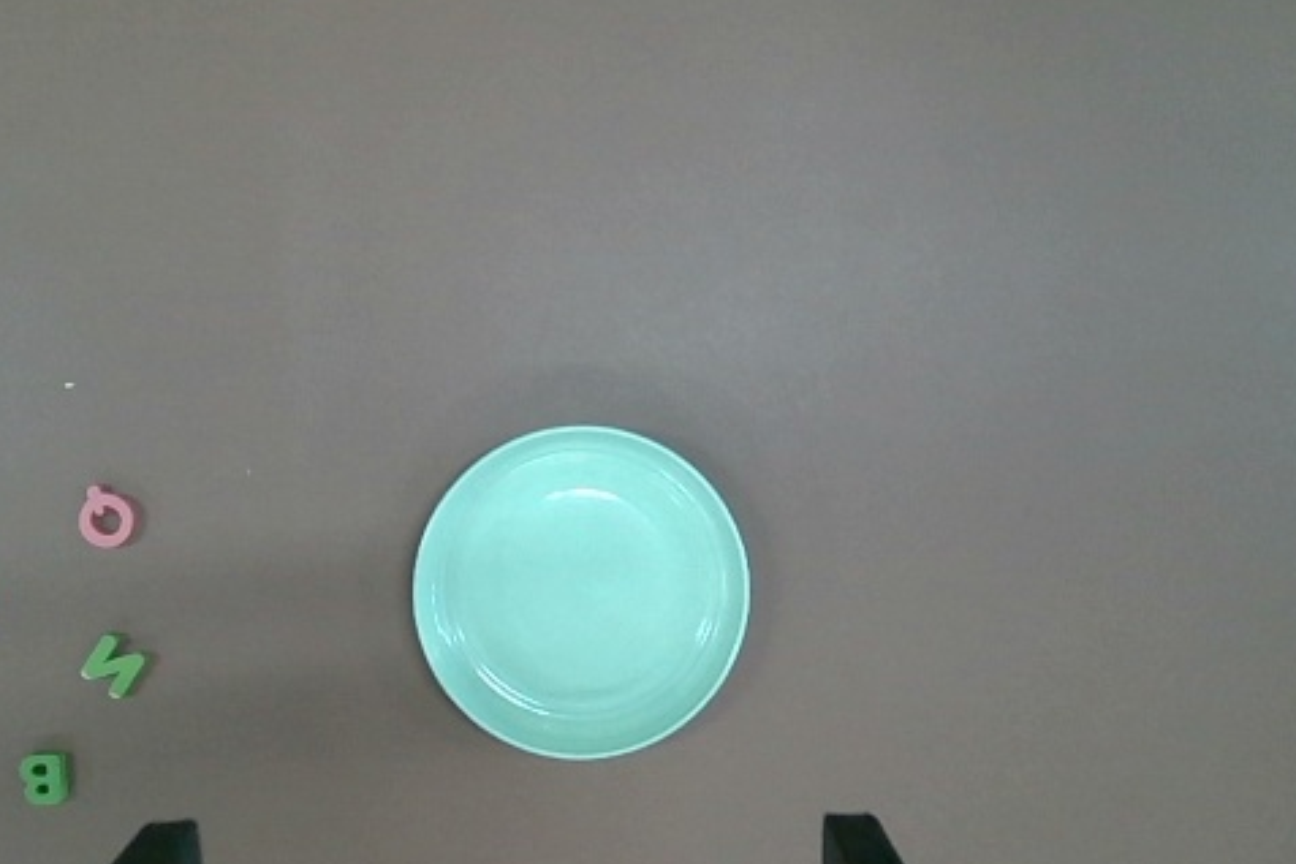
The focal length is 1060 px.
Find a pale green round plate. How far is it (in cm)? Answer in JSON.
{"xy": [580, 577], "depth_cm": 64.2}
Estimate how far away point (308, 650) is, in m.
0.64
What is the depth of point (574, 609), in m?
0.64
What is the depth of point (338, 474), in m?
0.64
